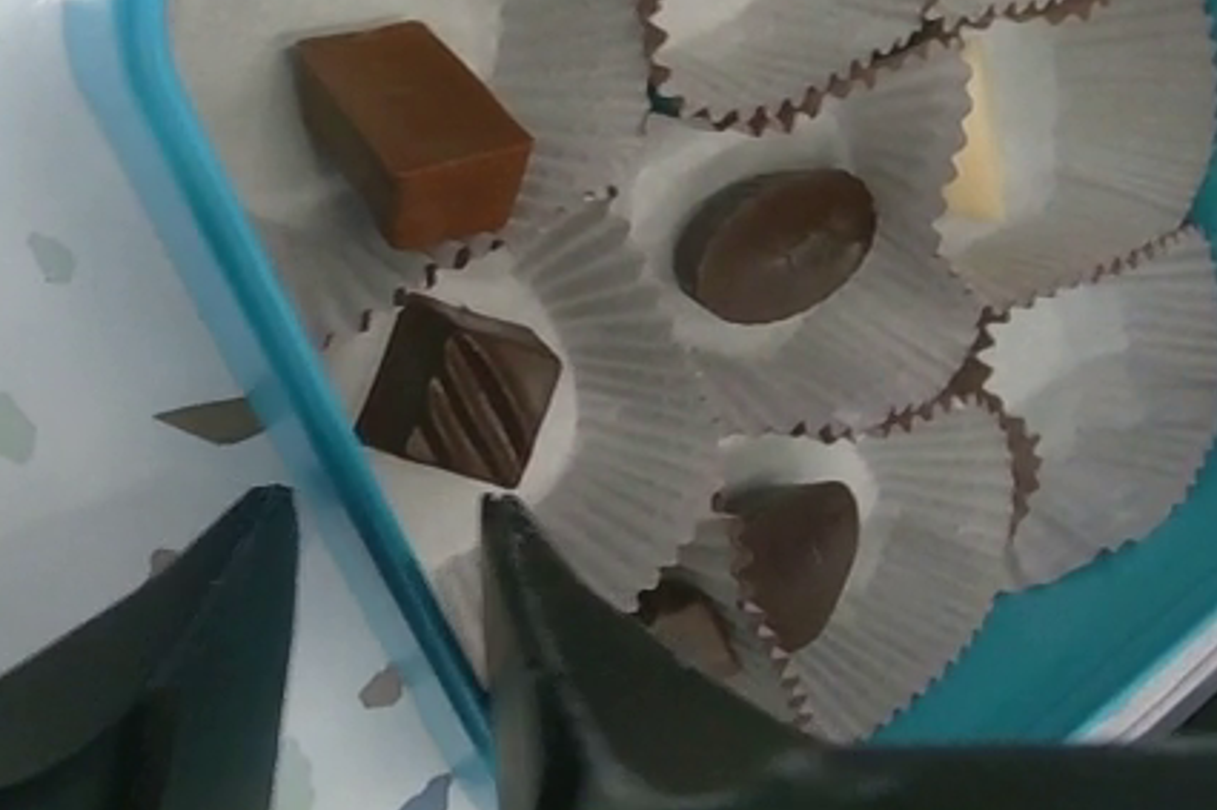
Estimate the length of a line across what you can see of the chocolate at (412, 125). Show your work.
True size: about 2.3 cm
Endpoints: (345, 176), (475, 78)
Size in pixels = sqrt((475 - 345)^2 + (176 - 78)^2) = 163 px
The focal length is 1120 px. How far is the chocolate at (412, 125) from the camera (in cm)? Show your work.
Distance from the camera = focal length * true size / size in pixels = 1120 * 2.3 / 163 = 15.8 cm
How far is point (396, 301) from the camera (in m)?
0.174
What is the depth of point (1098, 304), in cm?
25.3
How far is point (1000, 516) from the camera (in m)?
0.226
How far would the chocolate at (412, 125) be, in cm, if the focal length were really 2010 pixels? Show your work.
Distance from the camera = focal length * true size / size in pixels = 2010 * 2.3 / 163 = 28.4 cm
